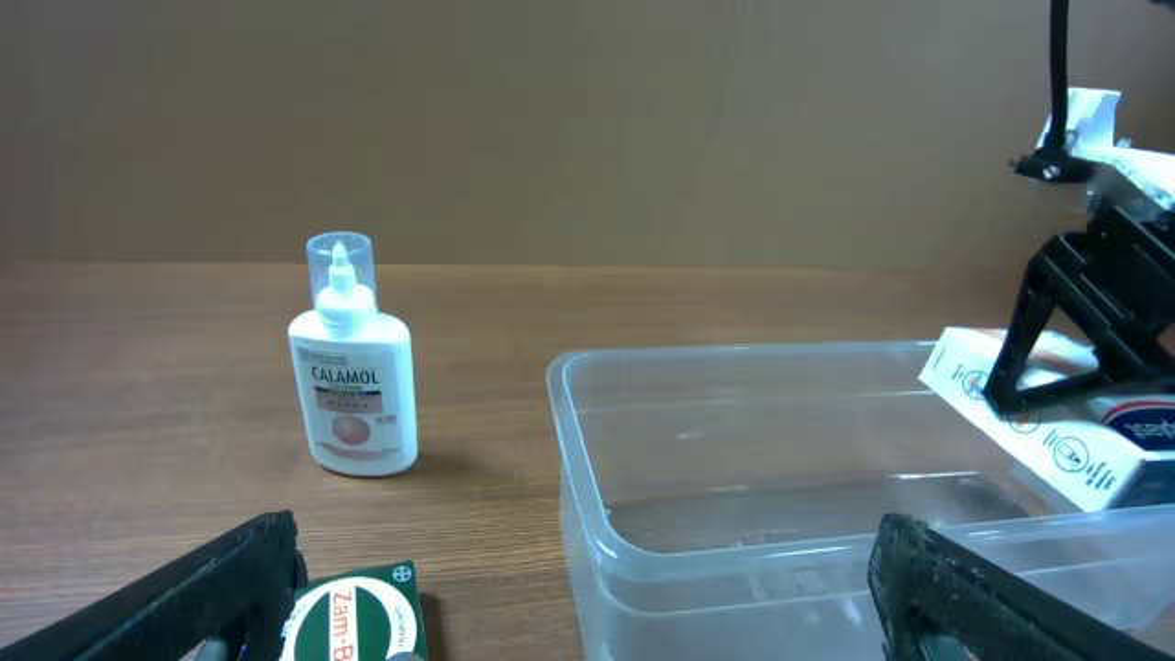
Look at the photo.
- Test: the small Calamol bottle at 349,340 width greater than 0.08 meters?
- nope
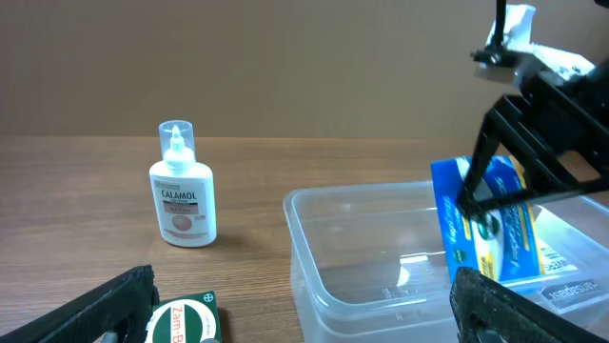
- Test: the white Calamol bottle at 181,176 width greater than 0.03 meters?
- yep
